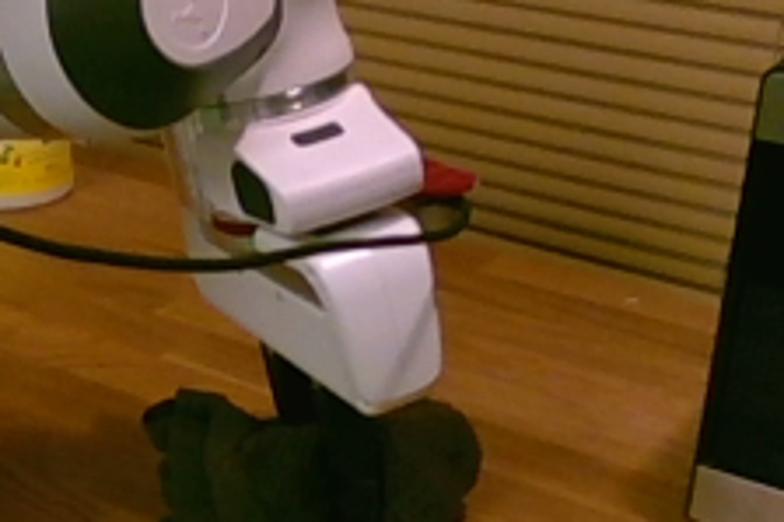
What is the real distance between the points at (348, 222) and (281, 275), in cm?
7.5
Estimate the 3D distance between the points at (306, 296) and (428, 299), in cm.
6.0
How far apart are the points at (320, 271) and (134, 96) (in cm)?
10.1
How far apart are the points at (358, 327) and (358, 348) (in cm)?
0.8
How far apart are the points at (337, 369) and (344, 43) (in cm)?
13.2
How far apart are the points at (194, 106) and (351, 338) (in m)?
0.11
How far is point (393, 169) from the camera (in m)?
0.53
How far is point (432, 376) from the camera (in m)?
0.55
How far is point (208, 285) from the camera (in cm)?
70.0
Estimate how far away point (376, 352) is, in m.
0.54
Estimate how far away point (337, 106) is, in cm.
56.0
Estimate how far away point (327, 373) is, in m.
0.58
